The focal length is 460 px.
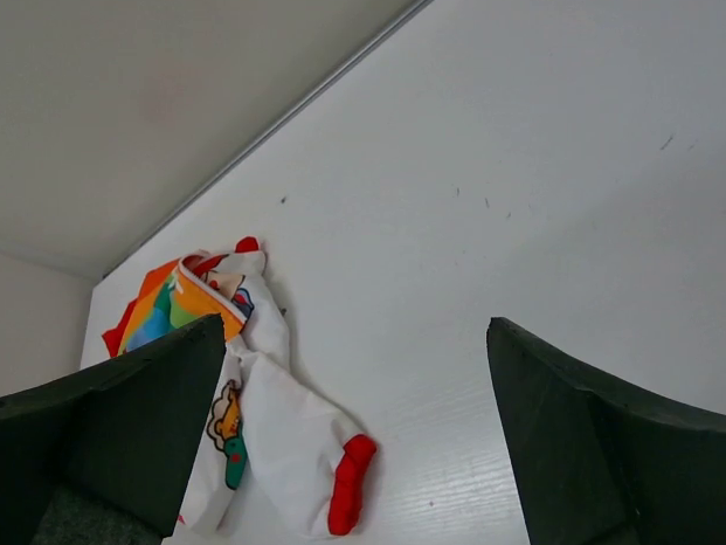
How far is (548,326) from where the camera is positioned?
13.91 inches

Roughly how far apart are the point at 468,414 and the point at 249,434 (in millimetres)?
230

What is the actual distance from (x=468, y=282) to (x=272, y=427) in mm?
240

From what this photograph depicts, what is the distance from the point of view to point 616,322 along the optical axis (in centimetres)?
32.4

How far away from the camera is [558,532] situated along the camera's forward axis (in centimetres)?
9.4

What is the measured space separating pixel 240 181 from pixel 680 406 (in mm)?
718

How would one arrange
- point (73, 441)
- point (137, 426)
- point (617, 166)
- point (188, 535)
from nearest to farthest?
1. point (73, 441)
2. point (137, 426)
3. point (617, 166)
4. point (188, 535)

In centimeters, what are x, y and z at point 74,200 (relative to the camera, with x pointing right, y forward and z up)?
(-51.7, 82.3, 12.9)

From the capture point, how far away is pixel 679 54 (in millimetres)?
360

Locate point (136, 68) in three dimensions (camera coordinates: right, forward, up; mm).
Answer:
(-315, 634, 283)

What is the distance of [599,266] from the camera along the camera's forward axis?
1.130 ft

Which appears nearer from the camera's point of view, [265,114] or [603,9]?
[603,9]

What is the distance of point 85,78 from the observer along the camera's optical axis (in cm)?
63.4

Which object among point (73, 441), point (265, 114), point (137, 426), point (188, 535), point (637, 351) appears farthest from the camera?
point (265, 114)

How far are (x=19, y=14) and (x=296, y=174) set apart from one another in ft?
1.230

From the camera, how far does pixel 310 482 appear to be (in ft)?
1.326

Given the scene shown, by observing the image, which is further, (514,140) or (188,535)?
(188,535)

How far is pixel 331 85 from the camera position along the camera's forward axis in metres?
0.667

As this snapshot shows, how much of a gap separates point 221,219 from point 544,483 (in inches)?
27.26

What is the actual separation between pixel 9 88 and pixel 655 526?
0.821 m

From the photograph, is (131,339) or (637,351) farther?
(131,339)

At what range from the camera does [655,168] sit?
1.121ft

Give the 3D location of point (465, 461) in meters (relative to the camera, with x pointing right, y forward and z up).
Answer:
(0.081, 0.358, -0.148)
